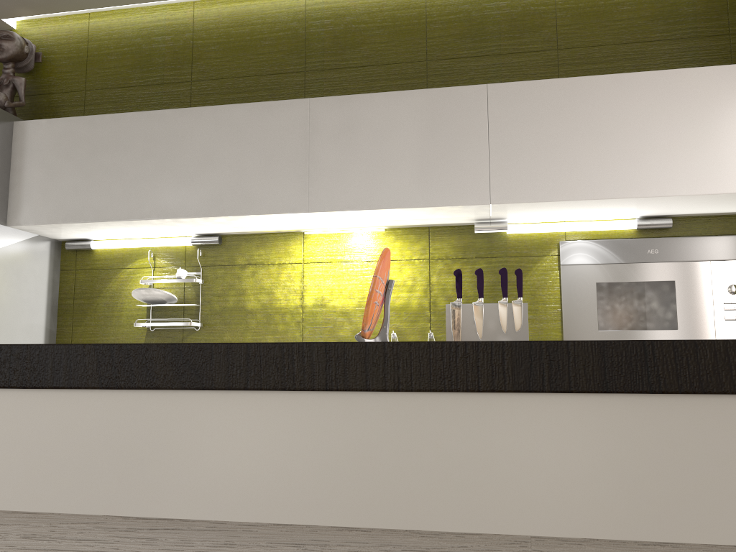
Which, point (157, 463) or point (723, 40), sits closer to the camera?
point (157, 463)

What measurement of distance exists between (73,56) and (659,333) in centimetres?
279

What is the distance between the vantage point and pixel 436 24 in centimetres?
264

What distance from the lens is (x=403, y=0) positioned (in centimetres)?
268

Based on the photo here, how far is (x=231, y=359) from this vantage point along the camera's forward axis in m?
0.72

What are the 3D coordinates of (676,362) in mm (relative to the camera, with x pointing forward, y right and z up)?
(631, 305, -86)

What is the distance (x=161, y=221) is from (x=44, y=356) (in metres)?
1.76

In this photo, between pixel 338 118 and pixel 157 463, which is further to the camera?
pixel 338 118

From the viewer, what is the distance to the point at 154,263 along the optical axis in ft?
9.02

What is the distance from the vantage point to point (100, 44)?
2.93 meters

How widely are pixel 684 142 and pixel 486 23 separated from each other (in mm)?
965

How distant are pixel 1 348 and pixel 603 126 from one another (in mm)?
1933

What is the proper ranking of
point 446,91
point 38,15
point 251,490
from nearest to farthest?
point 251,490, point 446,91, point 38,15

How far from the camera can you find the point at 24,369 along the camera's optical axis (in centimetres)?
76

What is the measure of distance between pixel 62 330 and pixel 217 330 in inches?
28.5

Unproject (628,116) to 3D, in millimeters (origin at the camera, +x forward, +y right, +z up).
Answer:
(2125, 869, 533)

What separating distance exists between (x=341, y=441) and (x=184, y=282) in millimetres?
2166

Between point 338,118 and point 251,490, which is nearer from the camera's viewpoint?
point 251,490

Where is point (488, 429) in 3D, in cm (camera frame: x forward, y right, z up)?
(66, 12, -16)

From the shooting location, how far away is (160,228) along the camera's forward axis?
8.46 feet

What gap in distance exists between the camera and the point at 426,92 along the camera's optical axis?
7.43 feet

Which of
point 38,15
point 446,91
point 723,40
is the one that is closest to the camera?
point 446,91

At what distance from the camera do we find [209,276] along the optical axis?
2693mm
